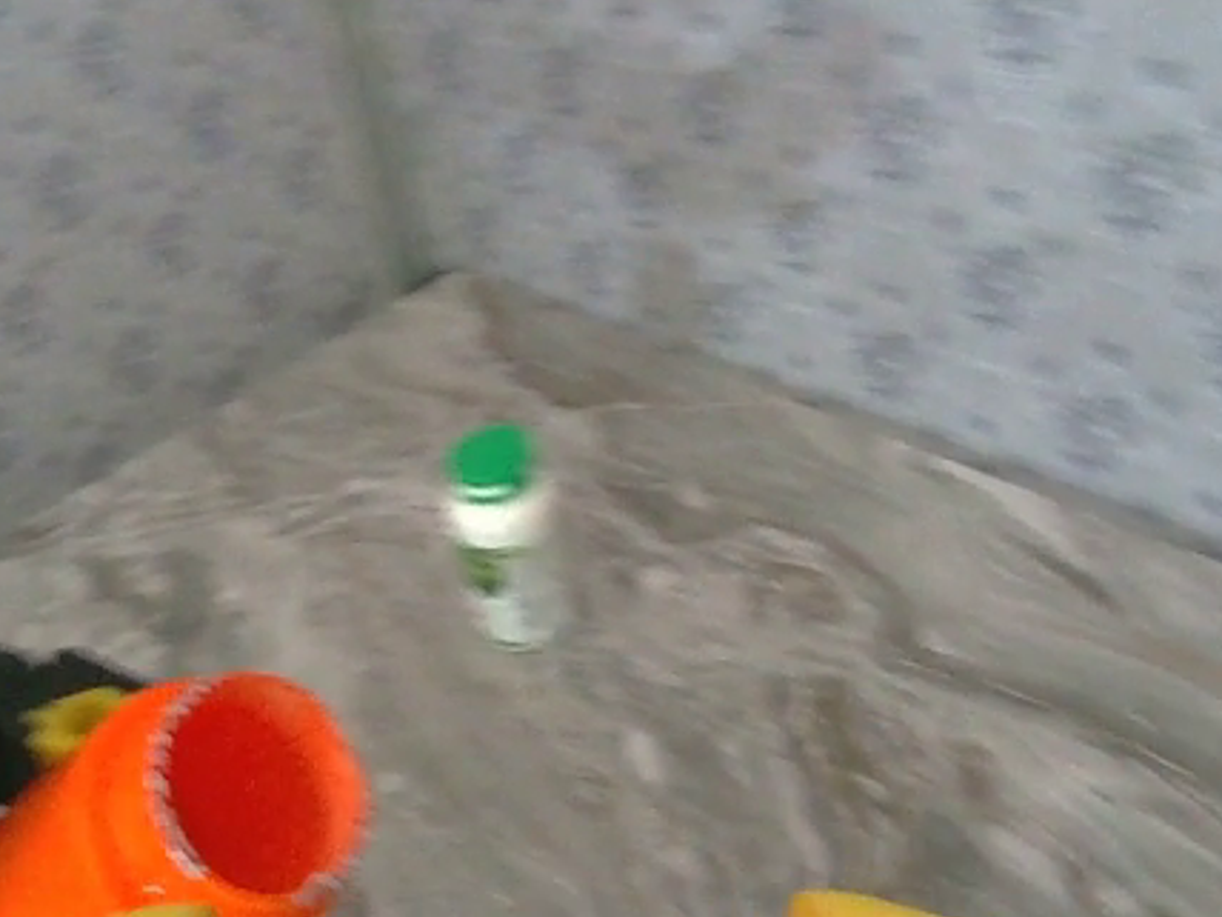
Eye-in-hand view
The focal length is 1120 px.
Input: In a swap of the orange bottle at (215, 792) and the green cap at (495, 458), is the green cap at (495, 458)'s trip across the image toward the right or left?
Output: Left.
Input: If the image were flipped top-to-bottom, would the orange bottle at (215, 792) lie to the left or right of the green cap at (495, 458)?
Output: Left.
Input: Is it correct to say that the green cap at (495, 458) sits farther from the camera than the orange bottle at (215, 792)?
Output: Yes.
